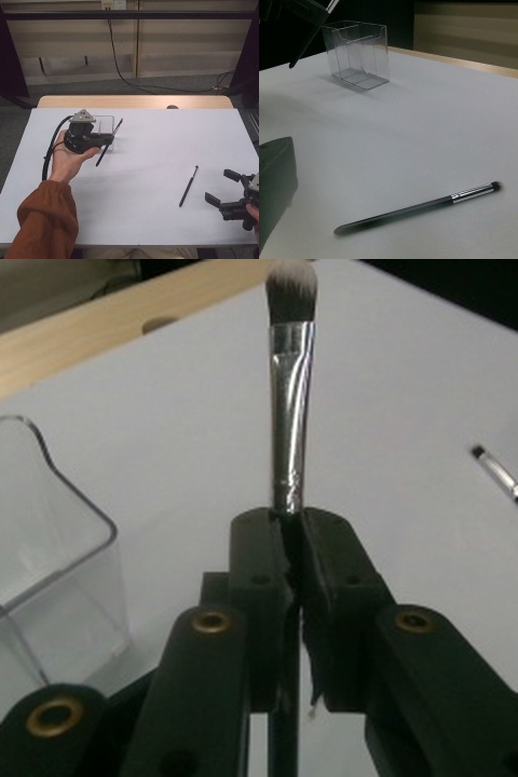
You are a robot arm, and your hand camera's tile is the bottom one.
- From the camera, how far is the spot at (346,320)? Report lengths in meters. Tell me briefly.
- The spot at (346,320) appears at a camera distance of 0.450 meters.
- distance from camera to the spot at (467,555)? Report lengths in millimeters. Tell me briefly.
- The distance between the lens and the spot at (467,555) is 289 millimeters.
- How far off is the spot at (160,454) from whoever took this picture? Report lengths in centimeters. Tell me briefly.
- From the lens, the spot at (160,454) is about 30.4 centimeters away.
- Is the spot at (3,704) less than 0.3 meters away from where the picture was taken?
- Yep
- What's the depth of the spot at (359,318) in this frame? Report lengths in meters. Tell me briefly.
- The spot at (359,318) lies at roughly 0.457 meters from the camera.
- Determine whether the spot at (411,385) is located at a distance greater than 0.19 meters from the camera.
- Yep
